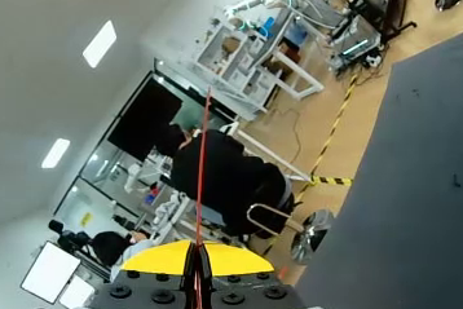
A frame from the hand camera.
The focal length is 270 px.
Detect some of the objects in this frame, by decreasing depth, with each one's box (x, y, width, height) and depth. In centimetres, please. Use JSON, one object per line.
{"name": "white desk", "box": [252, 8, 73, 93], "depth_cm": 270.8}
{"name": "black computer monitor", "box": [107, 80, 75, 82], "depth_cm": 214.8}
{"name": "black office chair", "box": [200, 176, 95, 63], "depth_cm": 125.3}

